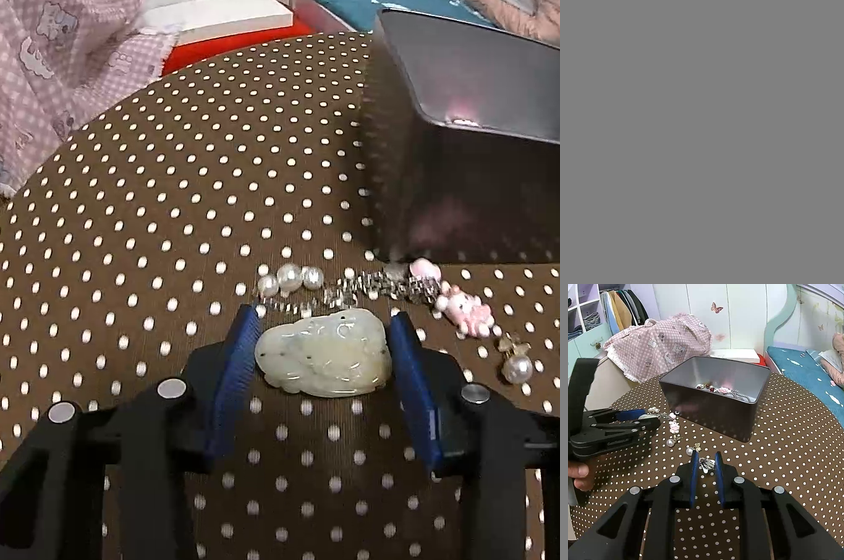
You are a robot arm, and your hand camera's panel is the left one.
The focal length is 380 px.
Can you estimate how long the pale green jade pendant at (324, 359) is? 1.6 inches
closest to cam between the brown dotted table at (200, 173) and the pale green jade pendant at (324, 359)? The pale green jade pendant
